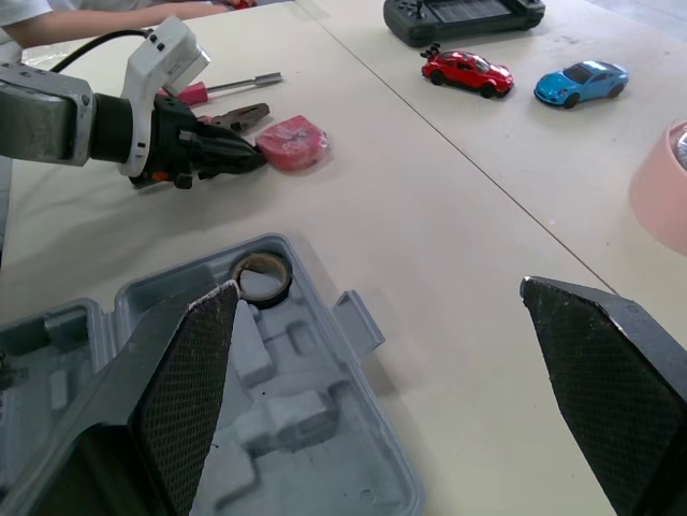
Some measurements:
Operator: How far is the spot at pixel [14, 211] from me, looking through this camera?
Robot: I'd estimate 36.2 centimeters.
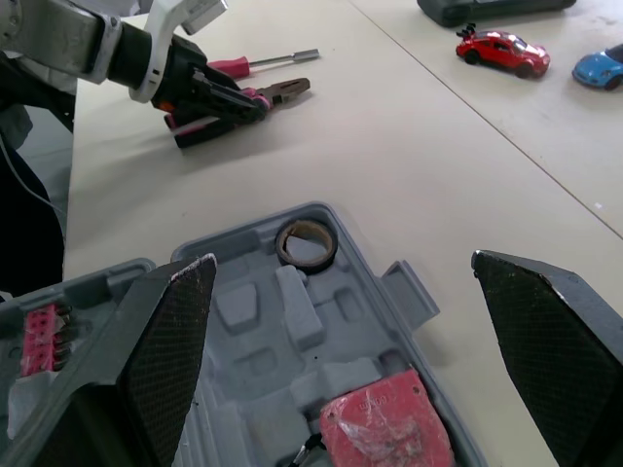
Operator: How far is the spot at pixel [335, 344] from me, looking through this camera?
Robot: I'd estimate 22.6 centimeters.
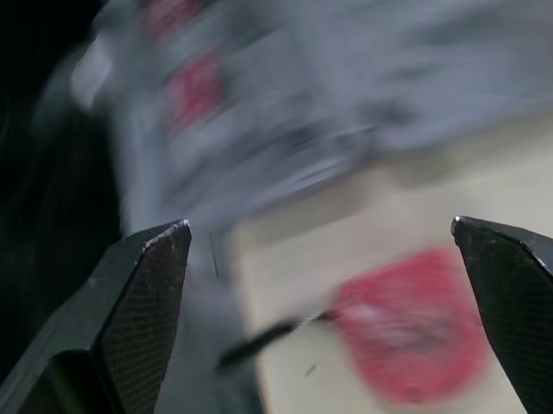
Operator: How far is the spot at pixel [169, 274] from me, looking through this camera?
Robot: I'd estimate 8.7 centimeters.
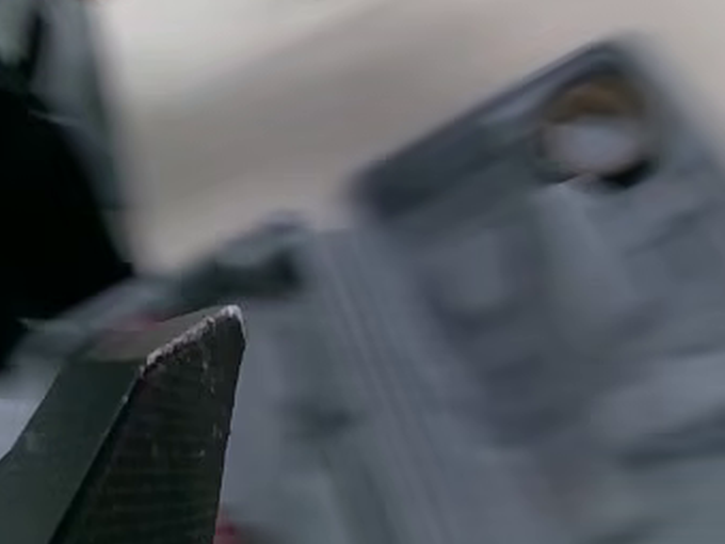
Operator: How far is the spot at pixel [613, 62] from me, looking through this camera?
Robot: I'd estimate 28.6 centimeters.
